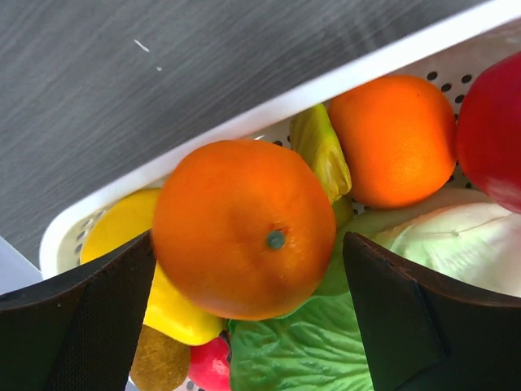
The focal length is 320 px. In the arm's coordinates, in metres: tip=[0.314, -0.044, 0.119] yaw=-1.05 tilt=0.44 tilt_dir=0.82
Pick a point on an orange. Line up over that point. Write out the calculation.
Orange: pixel (242, 223)
Spot straight below the gripper: (254, 236)
Offset right in the picture ≈ 0.002 m
Offset up in the picture ≈ 0.027 m
Picture right, in the arm's axes = (cos(yaw), sin(yaw)) = (cos(-1.05), sin(-1.05)) = (0.498, -0.867)
Picture up, in the arm's axes = (-sin(yaw), cos(yaw)) = (0.867, 0.498)
Move = offset right × picture right + offset up × picture up = 0.002 × (0.498, -0.867) + 0.027 × (0.867, 0.498) = (0.024, 0.012) m
Goal = tip + move = (0.314, -0.044) + (0.024, 0.012) = (0.338, -0.032) m
Distance to move = √(0.024² + 0.012²) = 0.027 m
Lined up before the move (within 0.02 m)? 0.027 ≥ 0.02, so no
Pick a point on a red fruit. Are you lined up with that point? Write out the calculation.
Red fruit: pixel (489, 124)
Spot straight below the gripper: (254, 236)
Offset right in the picture ≈ 0.091 m
Offset up in the picture ≈ 0.055 m
Picture right, in the arm's axes = (cos(yaw), sin(yaw)) = (cos(-1.05), sin(-1.05)) = (0.498, -0.867)
Picture up, in the arm's axes = (-sin(yaw), cos(yaw)) = (0.867, 0.498)
Move = offset right × picture right + offset up × picture up = 0.091 × (0.498, -0.867) + 0.055 × (0.867, 0.498) = (0.093, -0.052) m
Goal = tip + move = (0.314, -0.044) + (0.093, -0.052) = (0.407, -0.096) m
Distance to move = √(0.093² + (-0.052)²) = 0.107 m
Lined up (within 0.02 m)? 0.107 ≥ 0.02, so no
